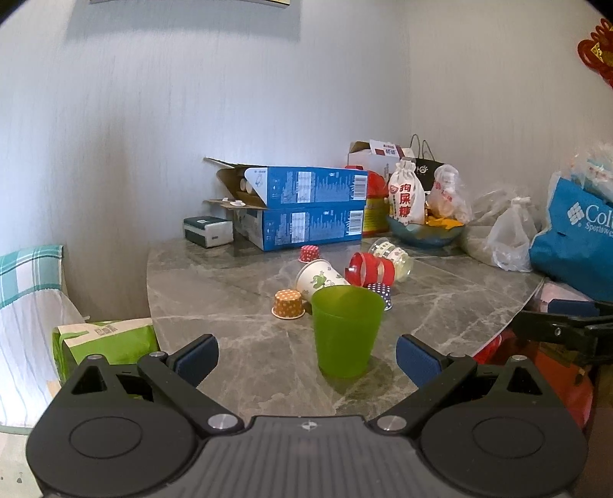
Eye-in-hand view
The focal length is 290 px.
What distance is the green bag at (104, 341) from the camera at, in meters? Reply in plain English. In camera coordinates, the green bag at (104, 341) has a depth of 0.412 meters.
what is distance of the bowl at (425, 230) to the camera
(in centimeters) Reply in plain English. The bowl at (425, 230) has a depth from the camera of 70.9 centimeters.
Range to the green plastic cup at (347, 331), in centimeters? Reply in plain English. In this image, the depth of the green plastic cup at (347, 331) is roughly 26.2 centimeters.
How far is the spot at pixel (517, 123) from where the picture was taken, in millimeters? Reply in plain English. Looking through the camera, the spot at pixel (517, 123) is about 738 millimeters away.
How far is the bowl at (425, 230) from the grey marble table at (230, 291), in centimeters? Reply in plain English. The segment joining the bowl at (425, 230) and the grey marble table at (230, 291) has a length of 52.3 centimeters.
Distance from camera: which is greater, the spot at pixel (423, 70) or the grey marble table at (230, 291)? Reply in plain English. Of the spot at pixel (423, 70) and the grey marble table at (230, 291), the camera is farther from the spot at pixel (423, 70).
